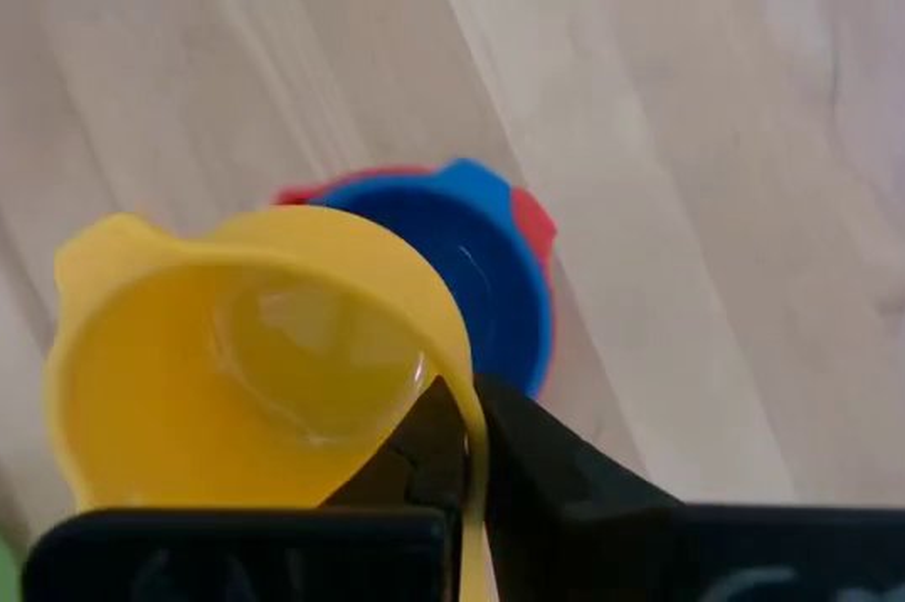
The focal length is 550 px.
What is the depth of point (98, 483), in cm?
9.8
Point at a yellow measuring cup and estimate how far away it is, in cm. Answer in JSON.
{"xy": [256, 342], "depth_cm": 12.9}
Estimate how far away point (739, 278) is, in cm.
19.1
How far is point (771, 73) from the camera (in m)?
0.184
